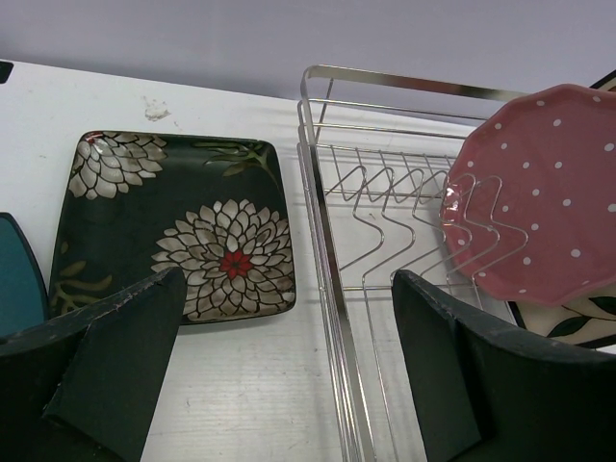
Q1. If this image were projected onto a see-through screen, is the pink dotted plate near (542, 158) on the right or left for viewers behind the screen?
A1. Left

Q2. Which way should the camera pan to push the black floral square plate near (155, 202) out of the frame as quickly as possible: left or right?
A2. Right

